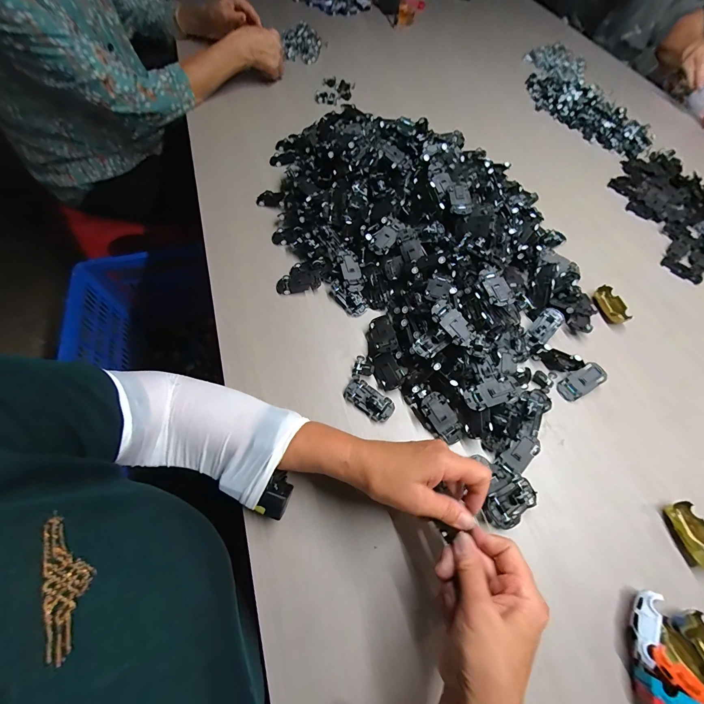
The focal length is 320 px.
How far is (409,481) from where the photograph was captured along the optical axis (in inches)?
10.93

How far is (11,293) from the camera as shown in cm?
112.5

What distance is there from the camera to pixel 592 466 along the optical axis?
15.31 inches

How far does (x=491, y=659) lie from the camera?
221 mm

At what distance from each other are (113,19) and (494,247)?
4.211ft

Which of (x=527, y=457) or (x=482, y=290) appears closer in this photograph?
(x=527, y=457)

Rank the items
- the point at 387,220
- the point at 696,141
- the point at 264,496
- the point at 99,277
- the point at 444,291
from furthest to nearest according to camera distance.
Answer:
1. the point at 99,277
2. the point at 696,141
3. the point at 387,220
4. the point at 444,291
5. the point at 264,496

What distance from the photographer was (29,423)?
197mm

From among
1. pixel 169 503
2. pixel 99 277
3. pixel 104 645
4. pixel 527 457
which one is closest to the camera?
pixel 104 645

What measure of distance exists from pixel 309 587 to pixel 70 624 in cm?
21.1

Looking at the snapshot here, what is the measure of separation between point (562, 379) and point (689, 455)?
0.549ft

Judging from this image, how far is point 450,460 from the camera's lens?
0.943 ft

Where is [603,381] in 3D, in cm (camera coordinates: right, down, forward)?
(33.4, 4.0, 42.4)

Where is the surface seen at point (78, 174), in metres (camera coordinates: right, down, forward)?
(-0.713, -0.463, 0.835)

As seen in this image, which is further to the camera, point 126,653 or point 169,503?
point 169,503

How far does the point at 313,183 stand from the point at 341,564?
57.2 centimetres

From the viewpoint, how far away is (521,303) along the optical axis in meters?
0.472

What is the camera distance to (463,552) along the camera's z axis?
0.278 metres

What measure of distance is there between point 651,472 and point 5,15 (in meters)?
1.242

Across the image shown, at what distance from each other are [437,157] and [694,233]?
0.493m

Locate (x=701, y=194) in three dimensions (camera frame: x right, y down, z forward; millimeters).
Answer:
(674, -304, 617)

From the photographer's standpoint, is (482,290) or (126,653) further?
(482,290)

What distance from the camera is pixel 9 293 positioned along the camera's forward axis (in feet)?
3.680
